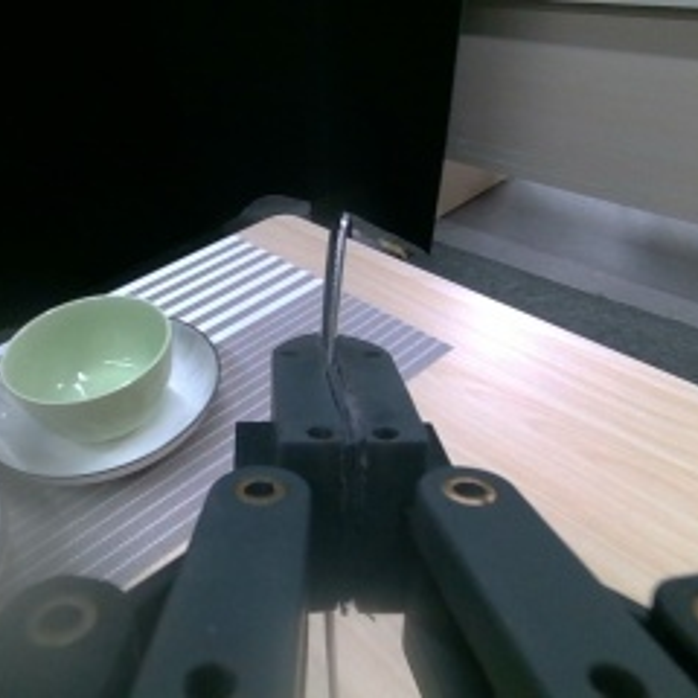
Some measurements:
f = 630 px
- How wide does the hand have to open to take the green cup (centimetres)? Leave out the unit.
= 12
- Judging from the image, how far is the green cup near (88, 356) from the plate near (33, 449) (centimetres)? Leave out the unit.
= 8
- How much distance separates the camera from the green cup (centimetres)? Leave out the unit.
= 50
